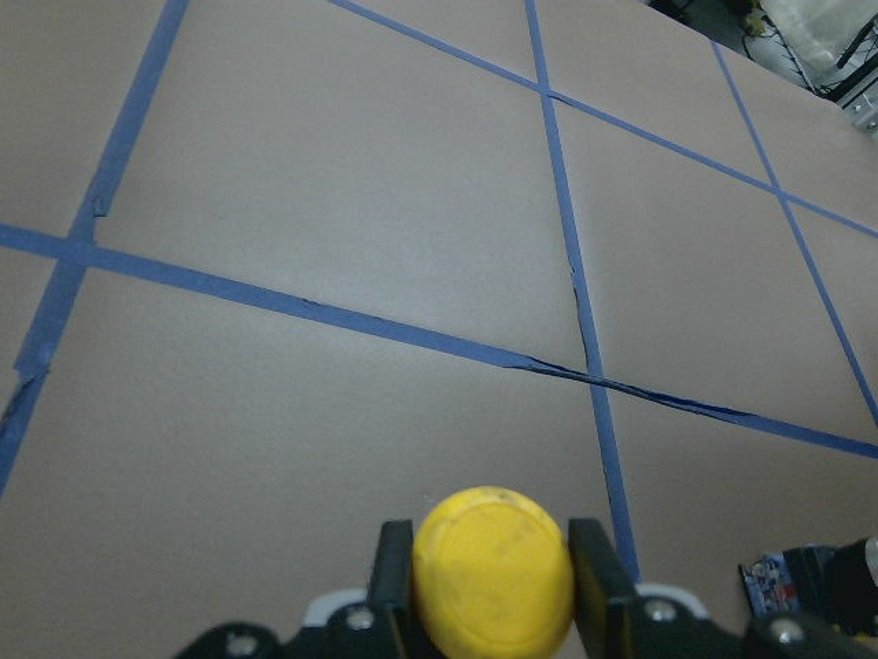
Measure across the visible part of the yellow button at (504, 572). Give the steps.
Real size ≈ 3.5 cm
Edge pixels: (413, 572), (572, 572)
Size in the image = 572 − 413 = 159 px
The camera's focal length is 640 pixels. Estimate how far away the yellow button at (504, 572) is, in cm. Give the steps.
Depth = focal length × real size / size in the image = 640 × 3.5 / 159 = 14.1 cm
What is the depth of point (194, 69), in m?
0.31
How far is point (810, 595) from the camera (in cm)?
26.8
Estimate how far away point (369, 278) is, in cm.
29.4
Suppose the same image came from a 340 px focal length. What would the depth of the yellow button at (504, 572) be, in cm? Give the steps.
Depth = focal length × real size / size in the image = 340 × 3.5 / 159 = 7.5 cm
